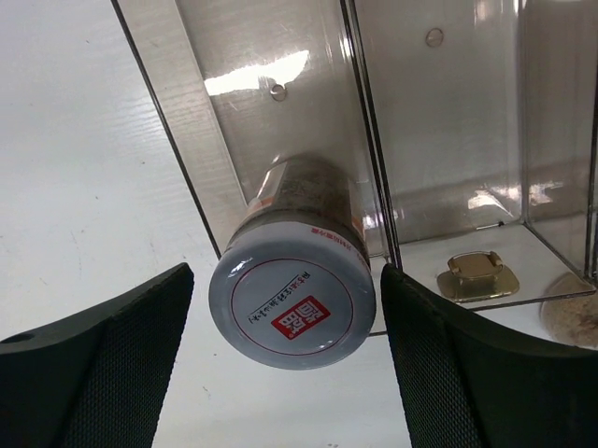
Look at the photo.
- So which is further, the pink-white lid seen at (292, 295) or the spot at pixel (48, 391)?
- the pink-white lid seen at (292, 295)
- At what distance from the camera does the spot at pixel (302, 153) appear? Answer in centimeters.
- 20.5 cm
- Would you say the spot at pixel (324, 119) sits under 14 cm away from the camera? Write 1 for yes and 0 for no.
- 0
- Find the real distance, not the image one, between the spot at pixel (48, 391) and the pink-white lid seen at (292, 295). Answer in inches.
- 3.0 in
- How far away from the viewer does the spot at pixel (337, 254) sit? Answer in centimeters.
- 12.1 cm
